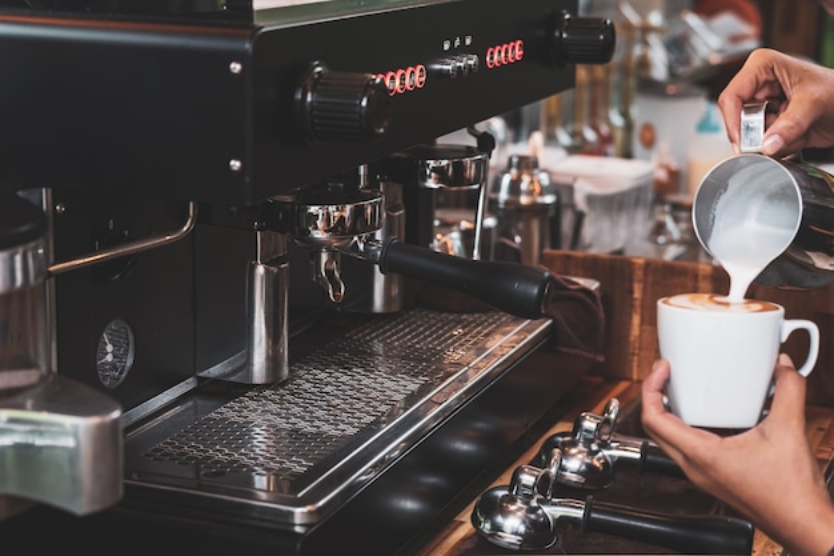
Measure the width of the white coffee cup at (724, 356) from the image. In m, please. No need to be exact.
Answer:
0.1 m.
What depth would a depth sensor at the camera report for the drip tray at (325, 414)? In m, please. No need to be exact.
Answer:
1.8 m.
